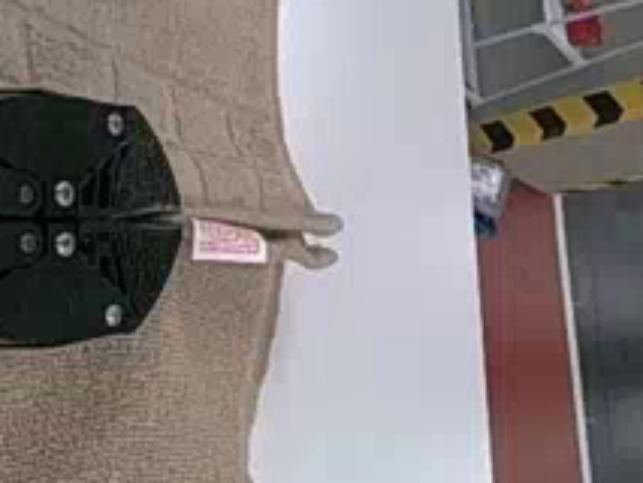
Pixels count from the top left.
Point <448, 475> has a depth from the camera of 39 cm.
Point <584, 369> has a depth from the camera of 306 cm.
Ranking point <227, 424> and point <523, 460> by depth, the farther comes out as point <523, 460>.
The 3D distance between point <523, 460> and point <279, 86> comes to 244 cm.
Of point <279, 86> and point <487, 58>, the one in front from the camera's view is point <279, 86>.
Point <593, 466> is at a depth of 296 cm.
